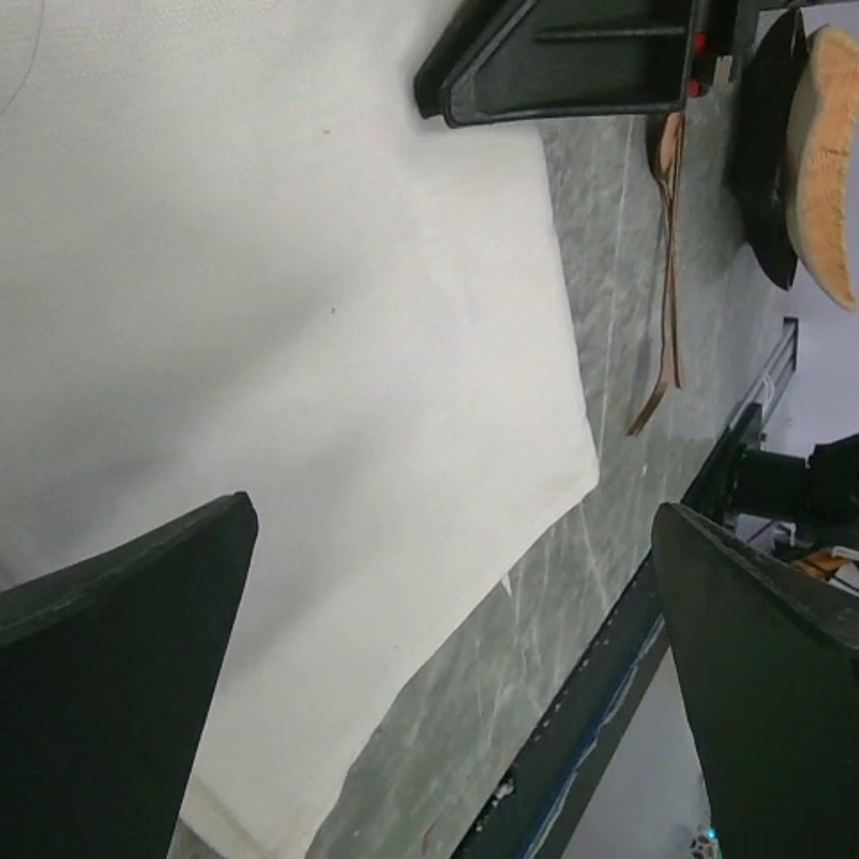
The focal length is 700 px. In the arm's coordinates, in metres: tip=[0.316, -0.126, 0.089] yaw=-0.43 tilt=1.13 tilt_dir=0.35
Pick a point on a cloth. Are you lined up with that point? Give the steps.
Cloth: at (206, 269)
Where the gripper would land if lowered vertically: (220, 465)
Offset right in the picture ≈ -0.001 m
Offset up in the picture ≈ 0.052 m
Picture right, in the arm's axes = (cos(yaw), sin(yaw)) = (cos(-0.43), sin(-0.43)) = (0.909, -0.417)
Picture up, in the arm's axes = (-sin(yaw), cos(yaw)) = (0.417, 0.909)
Move = offset right · picture right + offset up · picture up = -0.001 · (0.909, -0.417) + 0.052 · (0.417, 0.909) = (0.021, 0.048) m
Goal = tip + move = (0.316, -0.126) + (0.021, 0.048) = (0.337, -0.078) m
Distance to move = √(0.021² + 0.048²) = 0.052 m
Lined up (within 0.02 m)? 0.052 ≥ 0.02, so no
